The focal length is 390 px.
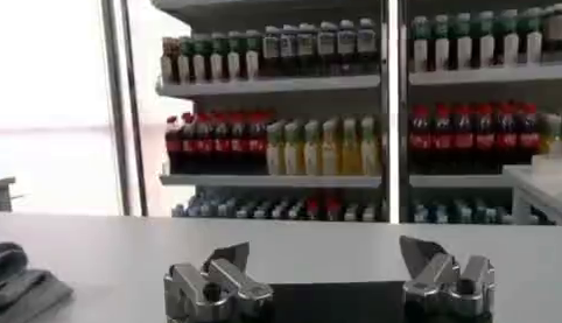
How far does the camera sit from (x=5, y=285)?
46.8 cm

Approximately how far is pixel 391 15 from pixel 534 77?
531 millimetres

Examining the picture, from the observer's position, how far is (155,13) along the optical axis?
2.241 m

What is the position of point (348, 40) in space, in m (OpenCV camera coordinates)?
(0.245, -0.438, 1.389)

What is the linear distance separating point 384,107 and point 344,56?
0.294m

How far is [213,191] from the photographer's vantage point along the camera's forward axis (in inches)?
71.84

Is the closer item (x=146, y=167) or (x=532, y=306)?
(x=532, y=306)

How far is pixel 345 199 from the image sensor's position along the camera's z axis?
1566 millimetres

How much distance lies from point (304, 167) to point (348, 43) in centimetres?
47.8

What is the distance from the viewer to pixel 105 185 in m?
2.527

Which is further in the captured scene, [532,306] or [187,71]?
[187,71]

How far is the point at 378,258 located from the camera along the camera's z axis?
19.88 inches

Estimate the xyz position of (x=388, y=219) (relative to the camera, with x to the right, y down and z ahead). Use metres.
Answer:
(0.365, 0.196, 1.273)

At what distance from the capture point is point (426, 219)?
1386mm

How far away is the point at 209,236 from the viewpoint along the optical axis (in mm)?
639

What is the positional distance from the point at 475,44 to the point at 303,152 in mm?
709

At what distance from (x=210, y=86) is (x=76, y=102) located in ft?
4.545

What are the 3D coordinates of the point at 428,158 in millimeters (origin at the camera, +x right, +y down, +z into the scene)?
(525, -12, 1332)

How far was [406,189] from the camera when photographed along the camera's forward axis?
1.257 metres

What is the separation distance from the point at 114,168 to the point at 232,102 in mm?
1086

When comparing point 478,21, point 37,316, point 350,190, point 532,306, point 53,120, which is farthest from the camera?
point 53,120

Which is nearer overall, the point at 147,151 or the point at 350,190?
the point at 350,190

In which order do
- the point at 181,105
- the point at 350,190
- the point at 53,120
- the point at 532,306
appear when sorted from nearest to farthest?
1. the point at 532,306
2. the point at 350,190
3. the point at 181,105
4. the point at 53,120
